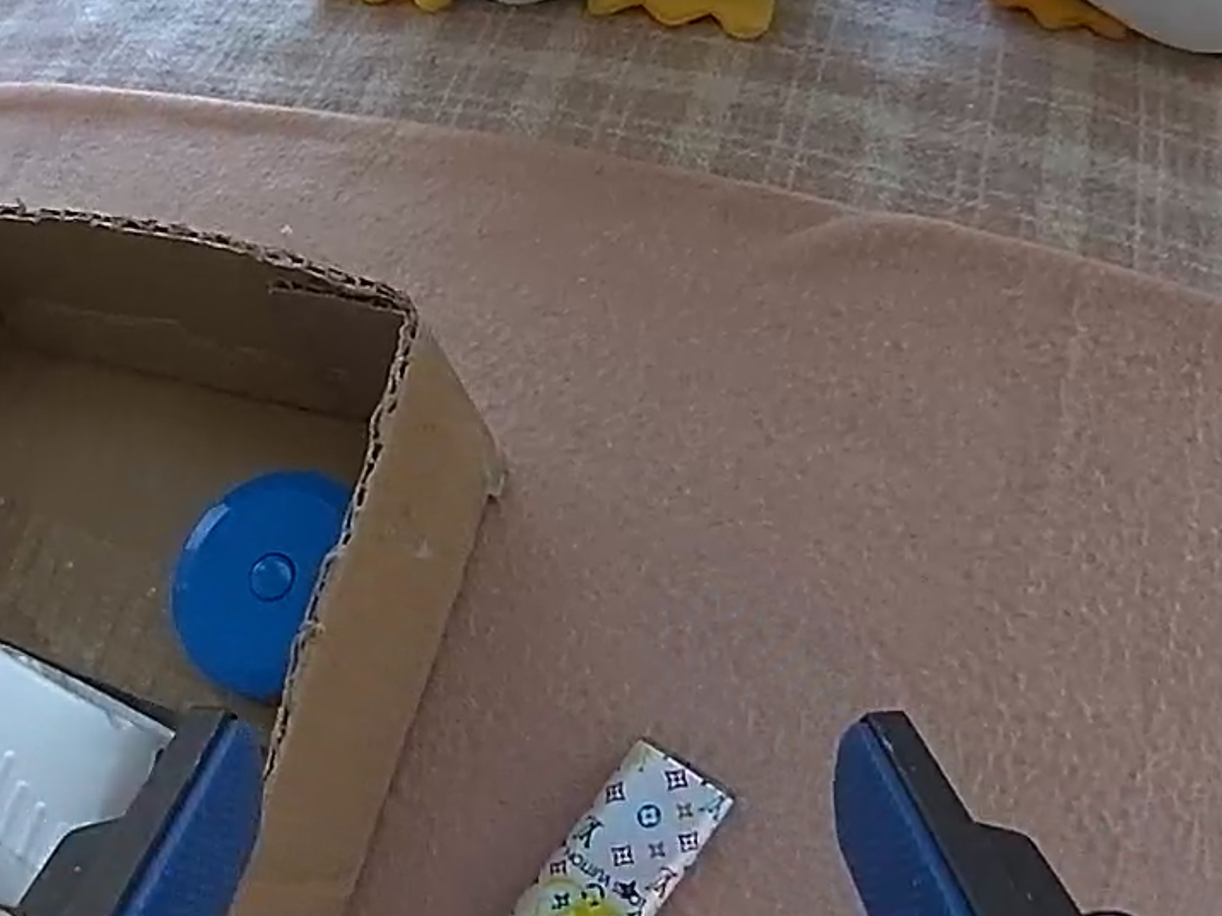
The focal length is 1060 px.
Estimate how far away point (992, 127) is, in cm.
25.1
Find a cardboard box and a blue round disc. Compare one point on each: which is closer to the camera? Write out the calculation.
Cardboard box: pixel (21, 400), depth ≈ 26.7 cm
Blue round disc: pixel (248, 571), depth ≈ 21.3 cm
Depths: 21.3 < 26.7
Closer to the camera: blue round disc
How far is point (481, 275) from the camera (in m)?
0.259
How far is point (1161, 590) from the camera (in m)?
0.194
